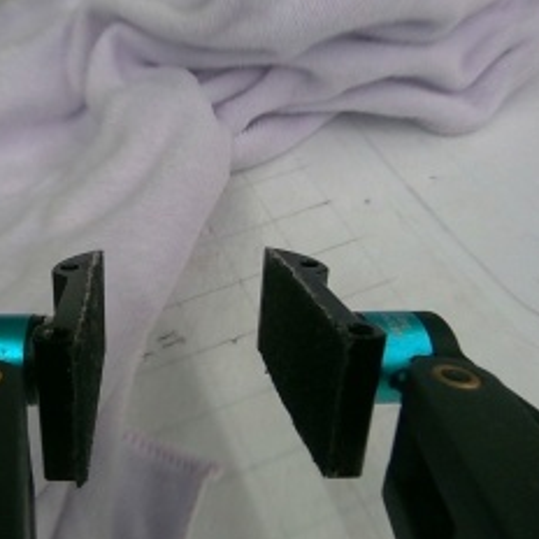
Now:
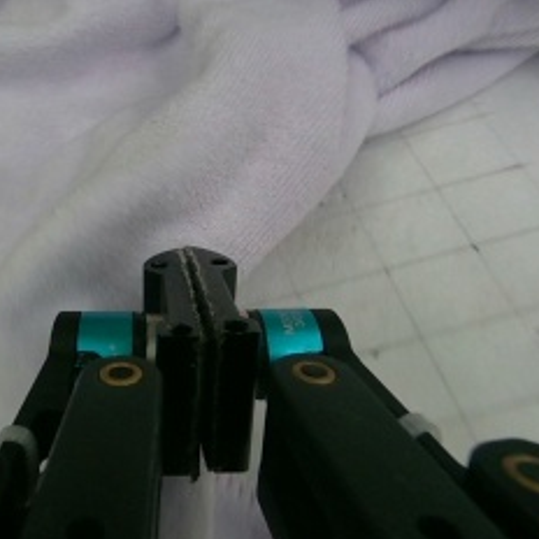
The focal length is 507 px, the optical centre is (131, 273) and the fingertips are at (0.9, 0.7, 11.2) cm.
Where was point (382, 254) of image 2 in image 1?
[237, 270]
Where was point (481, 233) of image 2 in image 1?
[303, 251]
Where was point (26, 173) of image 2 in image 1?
out of view
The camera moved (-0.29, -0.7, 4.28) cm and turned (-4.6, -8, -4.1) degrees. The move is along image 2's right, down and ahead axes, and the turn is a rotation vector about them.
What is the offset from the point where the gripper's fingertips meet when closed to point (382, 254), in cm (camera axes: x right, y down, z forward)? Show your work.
In image 1: (237, 270)
Lens distortion: small
Corrected for the turn = (237, 270) rotated by (4.6, 8, 4.1) degrees = (315, 239)
Parallax in x = 315 − 382 = -67 px
Pixels from centre = 315 − 131 = 184 px
Depth = (focal length × move right − pixels from centre × move ahead) ÷ parallax = (507 × (-0.29) − 184 × 4.28) ÷ (-67) = (-147.03 − 787.52) ÷ (-67) = -934.55 ÷ (-67) = 13.9 cm
Right of the camera = (x − centre x) × depth ÷ focal length = (382 − 131) × 13.9 ÷ 507 = 6.9 cm
Down from the camera = (y − centre y) × depth ÷ focal length = (254 − 273) × 13.9 ÷ 507 = -0.5 cm
From the fingertips = (right, down, depth) − fingertips = (6.9, -0.5, 13.9) − (0.9, 0.7, 11.2) = (6.0, -1.2, 2.7) cm
Would the fingertips close on that exact spot? no
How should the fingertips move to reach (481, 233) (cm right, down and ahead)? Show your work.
In image 1: (303, 251)
Lens distortion: small
Corrected for the turn = (303, 251) rotated by (4.6, 8, 4.1) degrees = (390, 223)
Parallax in x = 390 − 481 = -91 px
Pixels from centre = 390 − 131 = 259 px
Depth = (focal length × move right − pixels from centre × move ahead) ÷ parallax = (507 × (-0.29) − 259 × 4.28) ÷ (-91) = (-147.03 − 1108.52) ÷ (-91) = -1255.55 ÷ (-91) = 13.8 cm
Right of the camera = (x − centre x) × depth ÷ focal length = (481 − 131) × 13.8 ÷ 507 = 9.5 cm
Down from the camera = (y − centre y) × depth ÷ focal length = (233 − 273) × 13.8 ÷ 507 = -1.1 cm
From the fingertips = (right, down, depth) − fingertips = (9.5, -1.1, 13.8) − (0.9, 0.7, 11.2) = (8.6, -1.8, 2.6) cm
Would the fingertips close on that exact spot? no
